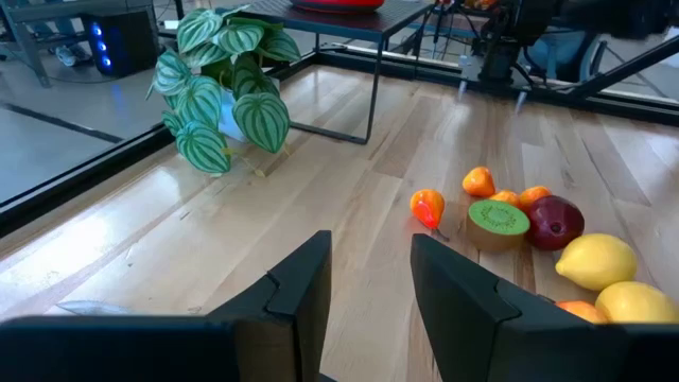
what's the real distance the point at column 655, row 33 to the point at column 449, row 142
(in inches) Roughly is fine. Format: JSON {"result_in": 9}
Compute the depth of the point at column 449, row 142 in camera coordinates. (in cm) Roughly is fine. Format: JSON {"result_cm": 47}
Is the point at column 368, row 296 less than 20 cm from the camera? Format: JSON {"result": false}
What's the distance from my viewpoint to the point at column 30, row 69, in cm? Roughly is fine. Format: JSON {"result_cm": 298}
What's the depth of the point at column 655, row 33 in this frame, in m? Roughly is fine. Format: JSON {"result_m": 0.32}
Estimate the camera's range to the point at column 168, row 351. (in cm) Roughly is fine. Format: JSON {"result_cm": 3}
